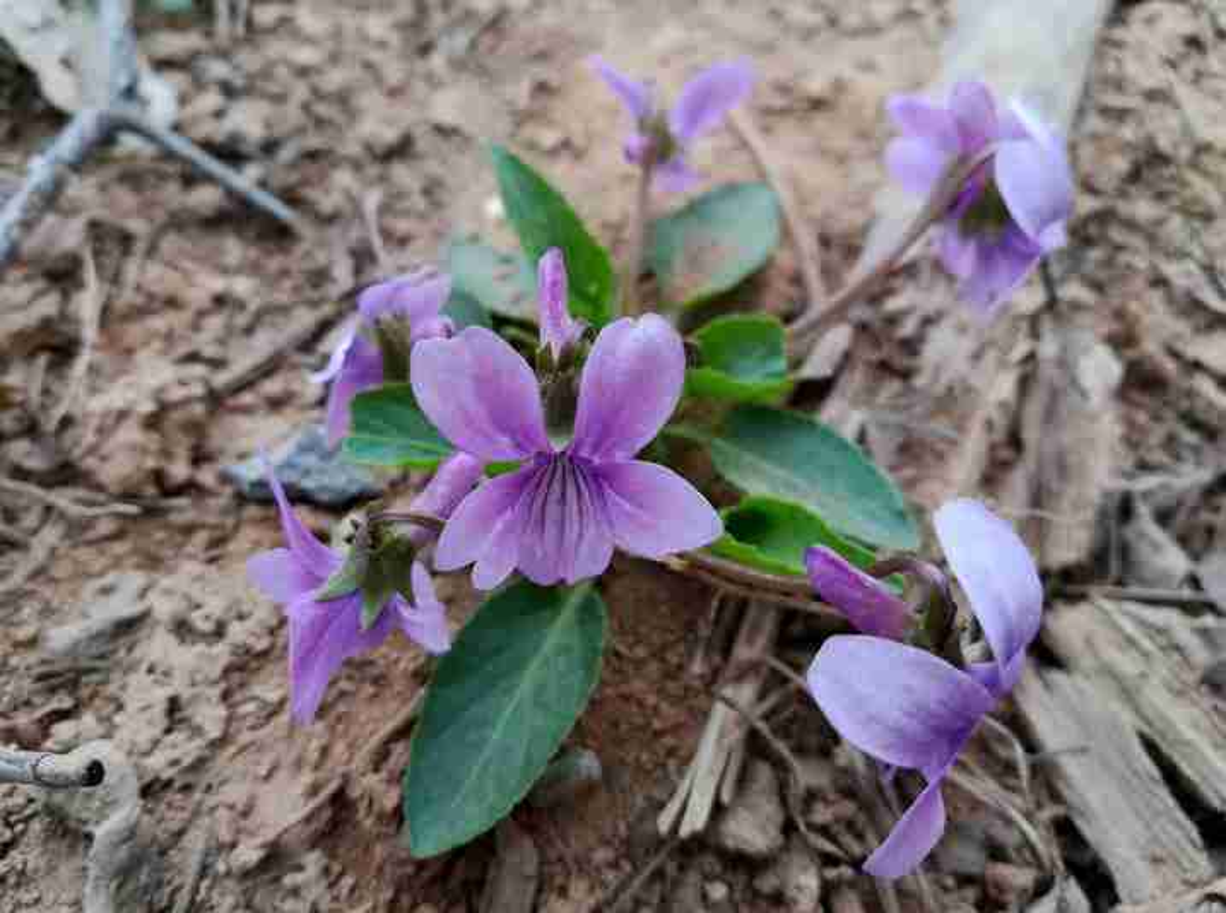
Query: Give me the depth of the green leaf at (500, 710).
[a] 6 cm
[b] 10 cm
Result: b
Query: Which is nearer to the camera, would you say: the purple flower at (929, 686) or the point at (568, 21)?
[a] the point at (568, 21)
[b] the purple flower at (929, 686)
Result: b
Query: What's the camera's distance to the wood chip at (1114, 787)?
[a] 10 cm
[b] 20 cm
[c] 28 cm
[d] 14 cm
Result: a
